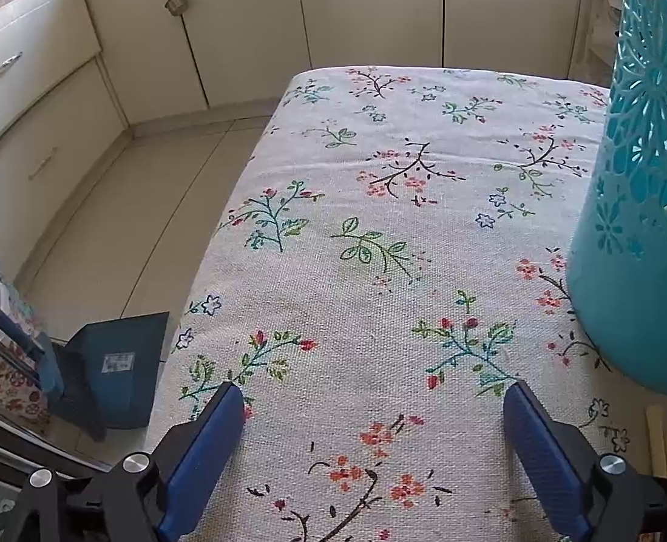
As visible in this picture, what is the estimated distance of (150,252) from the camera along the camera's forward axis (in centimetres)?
83.1

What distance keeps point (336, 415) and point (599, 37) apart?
100.8 centimetres

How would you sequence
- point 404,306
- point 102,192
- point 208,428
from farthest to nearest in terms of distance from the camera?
1. point 102,192
2. point 404,306
3. point 208,428

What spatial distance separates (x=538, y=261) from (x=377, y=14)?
0.924 metres

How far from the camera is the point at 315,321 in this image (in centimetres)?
14.2

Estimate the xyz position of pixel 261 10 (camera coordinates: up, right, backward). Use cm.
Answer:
(70.4, -21.3, -81.8)

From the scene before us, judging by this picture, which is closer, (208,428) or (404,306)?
(208,428)

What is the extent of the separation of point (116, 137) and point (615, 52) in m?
1.526

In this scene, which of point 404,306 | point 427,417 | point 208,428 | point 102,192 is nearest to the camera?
point 208,428

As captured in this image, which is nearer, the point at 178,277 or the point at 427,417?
the point at 427,417

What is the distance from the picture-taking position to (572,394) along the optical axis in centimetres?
10.9

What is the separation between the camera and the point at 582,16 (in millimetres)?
641

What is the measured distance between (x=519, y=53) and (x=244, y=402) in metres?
1.059

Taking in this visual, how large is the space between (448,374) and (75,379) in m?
0.617

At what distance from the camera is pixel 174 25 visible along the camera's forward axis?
859 mm

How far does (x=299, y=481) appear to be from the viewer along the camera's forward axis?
10.5 cm

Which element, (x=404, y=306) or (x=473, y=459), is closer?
(x=473, y=459)

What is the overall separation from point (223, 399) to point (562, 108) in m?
0.279

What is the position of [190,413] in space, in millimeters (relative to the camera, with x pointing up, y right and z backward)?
(-51, -53, -123)

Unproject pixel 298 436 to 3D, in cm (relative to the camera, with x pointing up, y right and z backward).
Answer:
(-5.4, -1.3, -11.5)

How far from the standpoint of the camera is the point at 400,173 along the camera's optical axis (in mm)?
189

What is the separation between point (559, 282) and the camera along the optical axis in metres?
0.138

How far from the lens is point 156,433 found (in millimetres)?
120
